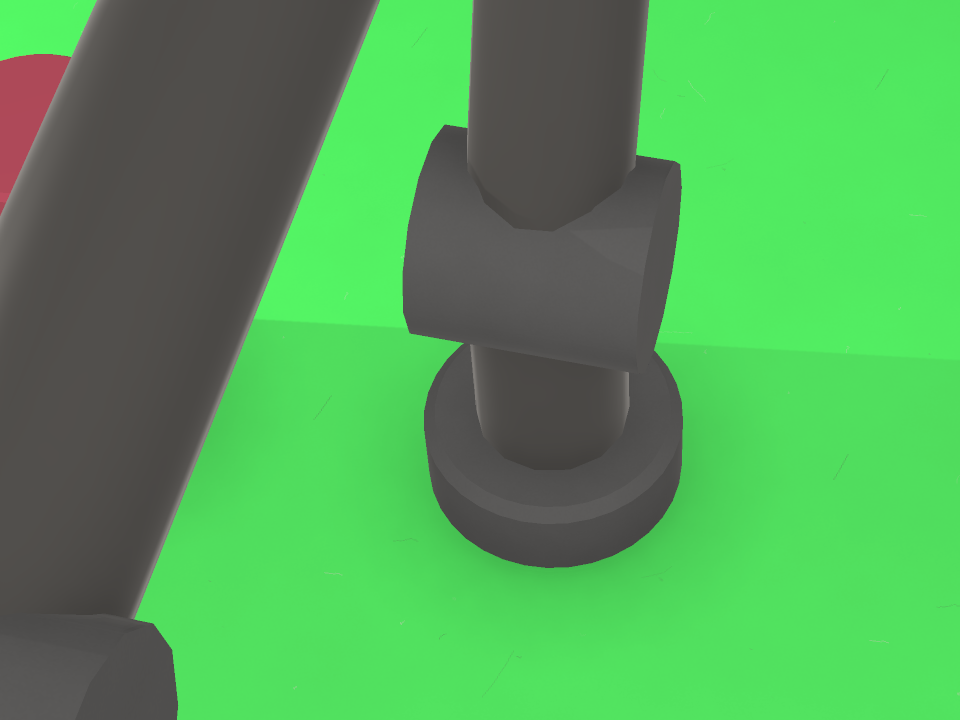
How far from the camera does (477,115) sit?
27.76 inches

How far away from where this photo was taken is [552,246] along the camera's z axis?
0.708 m

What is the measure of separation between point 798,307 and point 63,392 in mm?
490

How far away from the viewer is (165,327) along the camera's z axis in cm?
43.2

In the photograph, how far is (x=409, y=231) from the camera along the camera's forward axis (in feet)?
2.352

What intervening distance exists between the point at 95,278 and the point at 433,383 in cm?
39.7

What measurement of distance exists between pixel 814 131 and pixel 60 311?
54.1 centimetres

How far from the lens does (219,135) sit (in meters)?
0.444

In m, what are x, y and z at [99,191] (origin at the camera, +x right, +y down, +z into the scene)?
(-0.069, -0.030, 0.436)

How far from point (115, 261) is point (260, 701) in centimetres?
38.0

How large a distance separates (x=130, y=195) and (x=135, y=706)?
0.091 metres

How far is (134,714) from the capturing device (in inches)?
16.49

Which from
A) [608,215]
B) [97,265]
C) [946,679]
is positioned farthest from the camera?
[946,679]

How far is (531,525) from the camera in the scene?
0.789 metres

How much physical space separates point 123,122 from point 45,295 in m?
0.036

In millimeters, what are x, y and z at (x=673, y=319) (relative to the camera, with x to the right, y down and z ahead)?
(70, -15, 873)

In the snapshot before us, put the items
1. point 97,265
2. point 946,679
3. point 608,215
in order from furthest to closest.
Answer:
1. point 946,679
2. point 608,215
3. point 97,265

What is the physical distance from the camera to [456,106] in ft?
3.086

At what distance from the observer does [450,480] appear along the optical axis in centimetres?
79.8

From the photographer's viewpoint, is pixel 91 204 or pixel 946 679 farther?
pixel 946 679

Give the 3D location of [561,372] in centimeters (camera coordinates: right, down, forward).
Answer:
(2.5, 0.4, 75.1)

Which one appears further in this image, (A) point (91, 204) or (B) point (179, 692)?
(B) point (179, 692)
